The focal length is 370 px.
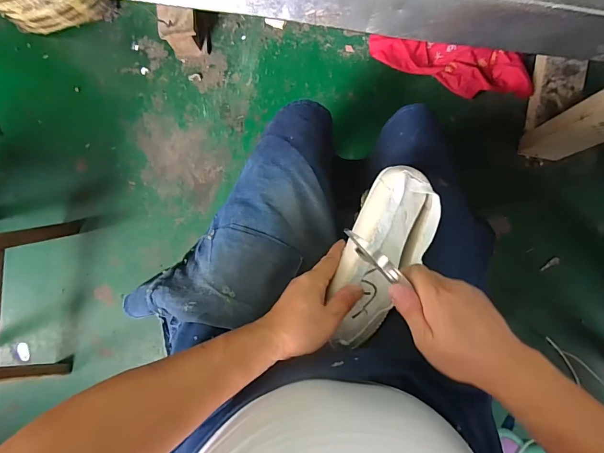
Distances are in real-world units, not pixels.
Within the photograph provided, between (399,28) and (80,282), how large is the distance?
103.2cm

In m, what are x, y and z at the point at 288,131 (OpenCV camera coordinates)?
(-0.020, -0.133, 0.515)

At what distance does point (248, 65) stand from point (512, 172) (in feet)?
2.545

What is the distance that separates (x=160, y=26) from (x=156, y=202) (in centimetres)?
44.8

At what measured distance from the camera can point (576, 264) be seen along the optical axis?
0.923 meters

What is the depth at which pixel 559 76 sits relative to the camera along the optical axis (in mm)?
880

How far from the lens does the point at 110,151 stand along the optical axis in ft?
3.372

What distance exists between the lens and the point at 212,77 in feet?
3.416

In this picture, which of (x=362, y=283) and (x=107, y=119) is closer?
(x=362, y=283)

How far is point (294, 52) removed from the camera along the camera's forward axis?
3.387 ft

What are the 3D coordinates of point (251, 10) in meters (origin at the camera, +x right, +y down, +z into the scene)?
(-0.048, -0.202, 0.345)

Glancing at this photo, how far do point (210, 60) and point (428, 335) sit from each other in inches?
38.99

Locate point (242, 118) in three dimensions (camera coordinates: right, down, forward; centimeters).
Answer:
(-16.4, -29.8, 102.0)

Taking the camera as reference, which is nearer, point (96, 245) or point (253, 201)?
point (253, 201)

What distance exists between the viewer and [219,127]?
1023 millimetres

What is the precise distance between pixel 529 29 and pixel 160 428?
442mm

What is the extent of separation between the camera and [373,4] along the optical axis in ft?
1.038

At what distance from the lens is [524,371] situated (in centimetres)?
30.6

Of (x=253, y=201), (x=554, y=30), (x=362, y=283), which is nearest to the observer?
(x=554, y=30)

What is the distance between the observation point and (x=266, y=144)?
503 millimetres

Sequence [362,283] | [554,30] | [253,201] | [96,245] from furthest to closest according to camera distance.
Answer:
[96,245] → [253,201] → [362,283] → [554,30]

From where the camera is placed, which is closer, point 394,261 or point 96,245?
point 394,261

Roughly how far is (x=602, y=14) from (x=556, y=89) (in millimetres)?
719
